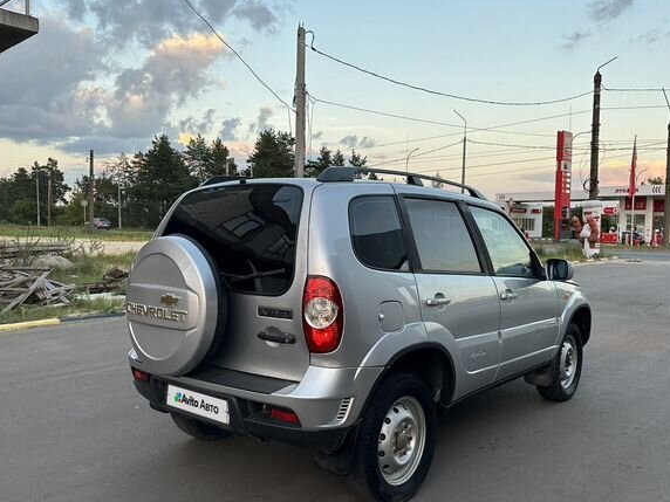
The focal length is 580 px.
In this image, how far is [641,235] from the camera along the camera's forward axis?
53960mm

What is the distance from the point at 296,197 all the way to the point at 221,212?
0.55m

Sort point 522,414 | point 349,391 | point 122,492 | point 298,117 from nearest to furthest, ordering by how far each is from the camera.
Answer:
1. point 349,391
2. point 122,492
3. point 522,414
4. point 298,117

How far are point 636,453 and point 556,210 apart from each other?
2811cm

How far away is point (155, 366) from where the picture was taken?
333 cm

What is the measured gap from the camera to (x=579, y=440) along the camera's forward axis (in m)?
4.31

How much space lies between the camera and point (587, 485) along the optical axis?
3.57 m

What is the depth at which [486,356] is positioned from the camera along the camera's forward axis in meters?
3.92

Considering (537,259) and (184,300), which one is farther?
(537,259)

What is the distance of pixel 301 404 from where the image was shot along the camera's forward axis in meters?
2.84

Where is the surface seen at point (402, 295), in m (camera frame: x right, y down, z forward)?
(0.38, 0.25, 3.22)

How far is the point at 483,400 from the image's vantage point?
5213 mm

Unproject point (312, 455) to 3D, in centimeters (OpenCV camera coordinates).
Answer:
(-16, 141, 397)

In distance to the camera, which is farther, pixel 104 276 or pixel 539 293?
pixel 104 276

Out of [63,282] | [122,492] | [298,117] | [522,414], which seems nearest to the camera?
[122,492]

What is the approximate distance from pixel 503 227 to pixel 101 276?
11.7m

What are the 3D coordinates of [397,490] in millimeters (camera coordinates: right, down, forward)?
(357, 1365, 3273)

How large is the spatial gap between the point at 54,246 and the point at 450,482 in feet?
48.1

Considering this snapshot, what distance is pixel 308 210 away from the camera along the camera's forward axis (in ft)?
10.1

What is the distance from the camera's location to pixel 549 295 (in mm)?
4732

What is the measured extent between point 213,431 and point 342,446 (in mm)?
1397

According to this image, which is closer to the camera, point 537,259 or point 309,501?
point 309,501

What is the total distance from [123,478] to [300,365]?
158 centimetres
